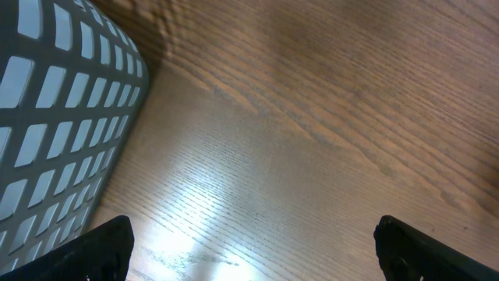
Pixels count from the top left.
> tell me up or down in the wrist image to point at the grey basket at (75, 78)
up
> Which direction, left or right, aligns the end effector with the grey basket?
left
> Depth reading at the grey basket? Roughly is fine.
around 15 centimeters
